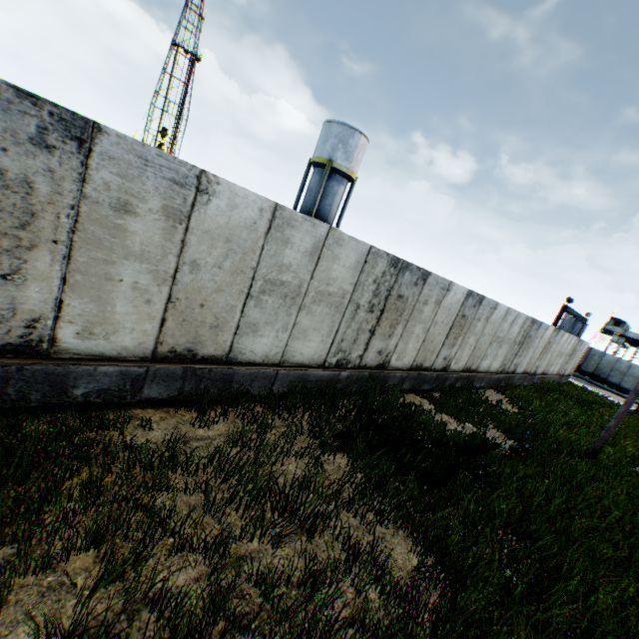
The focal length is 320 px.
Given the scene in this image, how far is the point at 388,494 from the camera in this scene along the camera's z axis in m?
4.74

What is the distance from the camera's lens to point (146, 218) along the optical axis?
13.6ft

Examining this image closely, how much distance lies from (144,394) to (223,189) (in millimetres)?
3397

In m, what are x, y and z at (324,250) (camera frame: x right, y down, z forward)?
(0.10, -1.32, 6.07)

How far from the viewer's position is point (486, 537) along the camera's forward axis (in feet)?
16.2

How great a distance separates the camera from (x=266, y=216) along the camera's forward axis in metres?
5.10

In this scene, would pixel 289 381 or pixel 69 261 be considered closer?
pixel 69 261

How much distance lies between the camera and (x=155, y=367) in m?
4.99

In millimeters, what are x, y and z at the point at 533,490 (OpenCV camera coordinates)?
(4354, 3482, 6496)

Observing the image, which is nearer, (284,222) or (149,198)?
(149,198)

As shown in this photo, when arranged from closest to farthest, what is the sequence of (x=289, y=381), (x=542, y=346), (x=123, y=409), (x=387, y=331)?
1. (x=123, y=409)
2. (x=289, y=381)
3. (x=387, y=331)
4. (x=542, y=346)

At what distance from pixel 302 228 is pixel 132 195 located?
2.58 metres

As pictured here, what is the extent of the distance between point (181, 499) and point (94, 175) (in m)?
3.98

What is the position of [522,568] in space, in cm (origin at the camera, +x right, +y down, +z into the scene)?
(271, 332, 426)

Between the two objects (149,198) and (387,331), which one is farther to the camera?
(387,331)

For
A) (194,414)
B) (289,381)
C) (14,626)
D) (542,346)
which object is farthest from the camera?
(542,346)

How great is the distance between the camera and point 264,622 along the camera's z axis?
9.68 feet

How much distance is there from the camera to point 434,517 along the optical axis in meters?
4.68

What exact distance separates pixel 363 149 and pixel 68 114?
88.0 feet

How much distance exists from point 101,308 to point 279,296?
2.71 metres

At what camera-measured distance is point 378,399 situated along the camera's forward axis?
8.46 meters

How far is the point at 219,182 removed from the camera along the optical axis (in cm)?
449

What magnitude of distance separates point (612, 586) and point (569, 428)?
9.30 m
